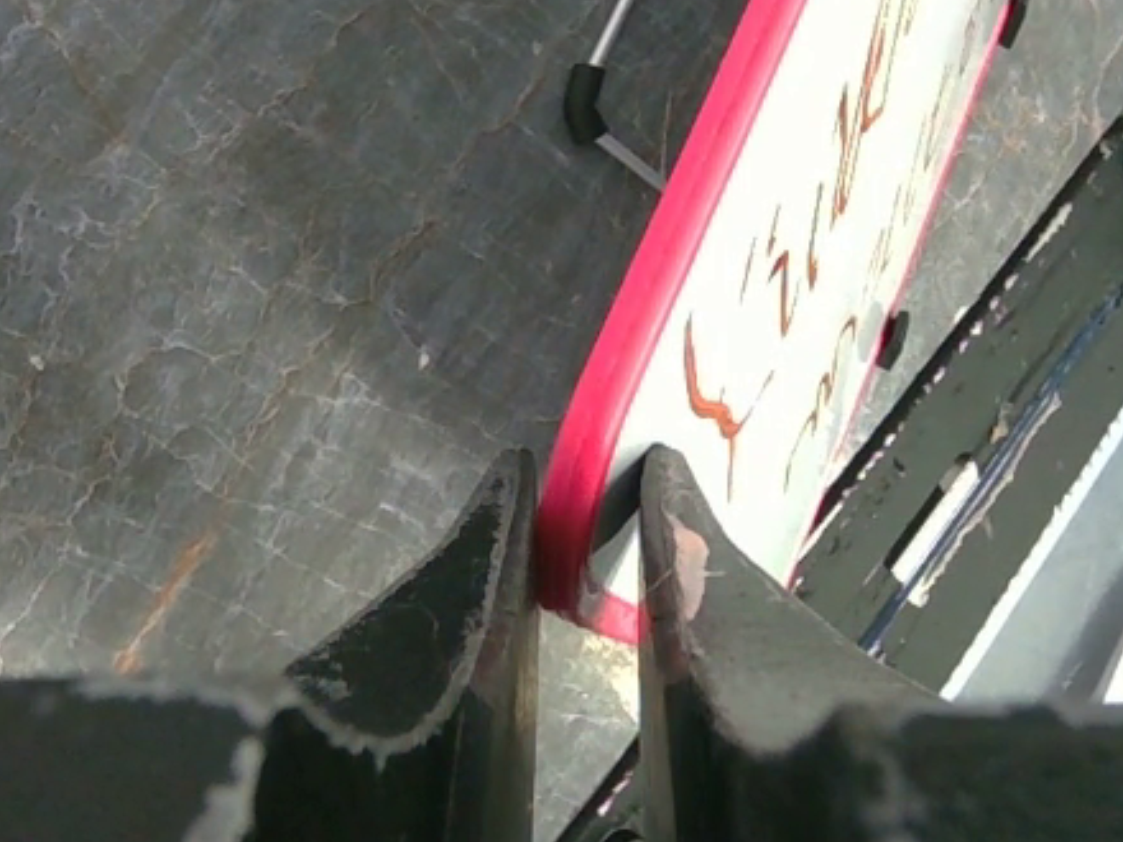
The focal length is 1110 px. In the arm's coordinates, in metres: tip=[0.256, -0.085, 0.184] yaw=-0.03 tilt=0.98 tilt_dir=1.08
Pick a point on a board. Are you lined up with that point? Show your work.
Board: at (731, 363)
Spot straight below the gripper: (221, 381)
Error right in the picture ≈ 0.024 m
Error up in the picture ≈ 0.014 m
Picture right, in the arm's axes = (cos(yaw), sin(yaw)) = (cos(-0.03), sin(-0.03)) = (1.000, -0.030)
Picture up, in the arm's axes = (-sin(yaw), cos(yaw)) = (0.030, 1.000)
Move = error right × picture right + error up × picture up = 0.024 × (1.000, -0.030) + 0.014 × (0.030, 1.000) = (0.024, 0.013) m
Target = tip + move = (0.256, -0.085) + (0.024, 0.013) = (0.280, -0.072) m
Distance to move = √(0.024² + 0.013²) = 0.027 m
Lined up (within 0.02 m)? 0.027 ≥ 0.02, so no
